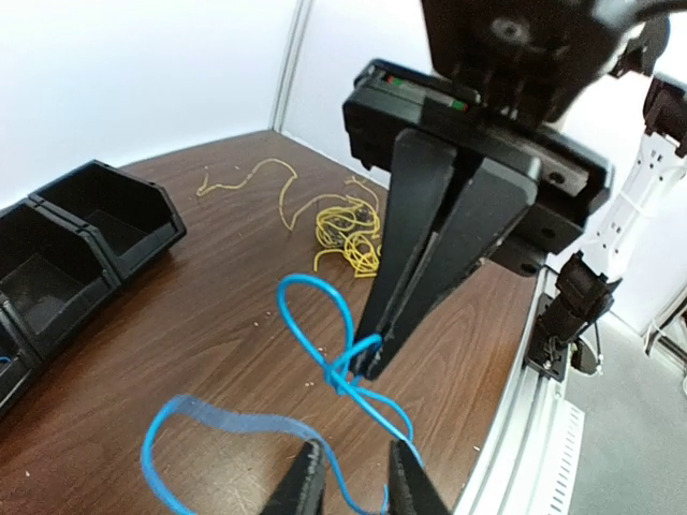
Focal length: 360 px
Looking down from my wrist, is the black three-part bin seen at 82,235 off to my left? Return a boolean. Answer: true
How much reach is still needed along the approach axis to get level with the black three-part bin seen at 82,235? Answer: approx. 21.5 cm
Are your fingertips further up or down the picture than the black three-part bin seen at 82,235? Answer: down
